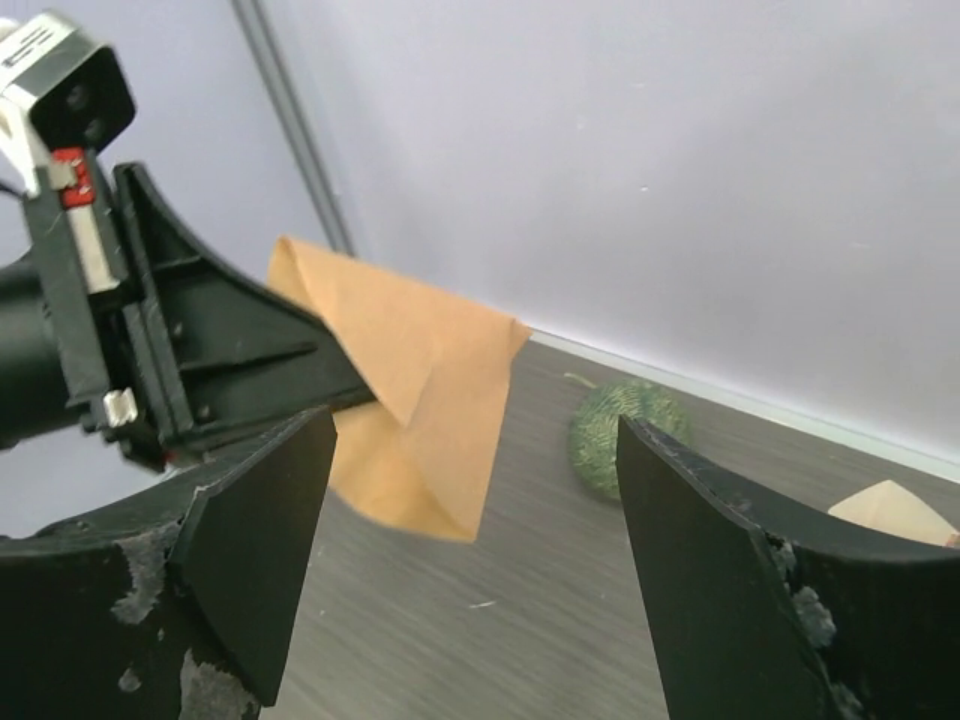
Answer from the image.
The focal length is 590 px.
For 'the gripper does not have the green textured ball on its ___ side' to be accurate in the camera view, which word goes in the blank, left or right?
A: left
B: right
A
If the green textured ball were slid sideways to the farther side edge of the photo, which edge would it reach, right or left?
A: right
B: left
B
